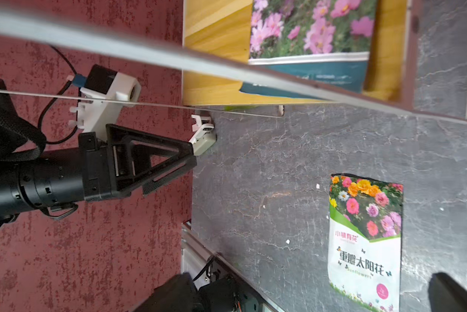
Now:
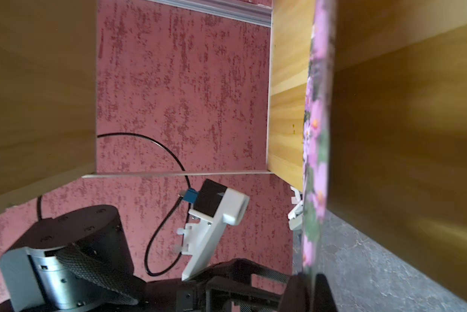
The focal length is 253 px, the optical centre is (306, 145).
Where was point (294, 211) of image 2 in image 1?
[195, 137]
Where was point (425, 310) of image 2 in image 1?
[294, 176]
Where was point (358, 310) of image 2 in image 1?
[250, 199]
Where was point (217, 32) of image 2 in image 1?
out of view
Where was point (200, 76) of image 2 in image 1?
out of view
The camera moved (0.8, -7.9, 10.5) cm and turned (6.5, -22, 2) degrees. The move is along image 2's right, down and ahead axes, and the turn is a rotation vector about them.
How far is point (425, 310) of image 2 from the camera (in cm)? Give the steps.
Match in image 1: (294, 176)
Lens distortion: small, but non-square pixels can throw off triangulation
Depth: about 27.9 cm
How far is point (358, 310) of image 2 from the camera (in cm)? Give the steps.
Match in image 1: (250, 199)
Lens distortion: small, but non-square pixels can throw off triangulation
Depth: about 39.2 cm
